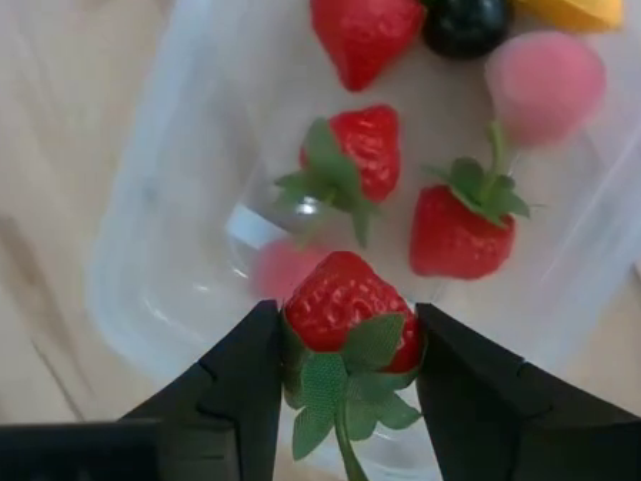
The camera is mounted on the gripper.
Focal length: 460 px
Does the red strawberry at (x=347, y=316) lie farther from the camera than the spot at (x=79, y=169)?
no
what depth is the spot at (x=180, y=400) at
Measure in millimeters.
62 mm
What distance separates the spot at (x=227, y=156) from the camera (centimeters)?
17.1 cm
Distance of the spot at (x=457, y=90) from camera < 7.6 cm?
no
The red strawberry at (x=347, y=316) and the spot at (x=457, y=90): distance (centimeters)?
9.7 cm
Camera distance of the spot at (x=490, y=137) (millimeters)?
146 mm
